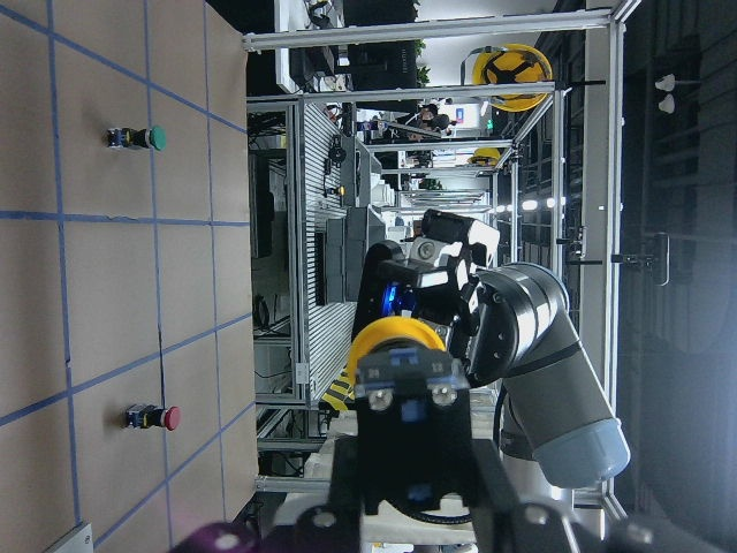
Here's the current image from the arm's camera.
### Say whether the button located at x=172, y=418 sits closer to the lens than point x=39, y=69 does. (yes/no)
no

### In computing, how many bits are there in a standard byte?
Eight bits

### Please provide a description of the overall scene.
The photo, which appears turned on its side, shows a brown work surface marked with a grid of blue lines, on which a green push button and a red push button are placed. A grey and black robotic arm with a yellow ring stands nearby. Metal framing, yellow hard hats and a cluttered indoor workspace are visible in the background.

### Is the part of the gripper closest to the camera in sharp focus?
No, the nearest part of the gripper appears blurred.

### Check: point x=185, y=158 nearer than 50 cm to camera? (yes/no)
no

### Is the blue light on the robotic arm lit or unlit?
Lit

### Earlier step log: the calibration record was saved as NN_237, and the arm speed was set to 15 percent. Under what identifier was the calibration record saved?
NN_237

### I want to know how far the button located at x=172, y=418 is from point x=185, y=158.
51.4 cm

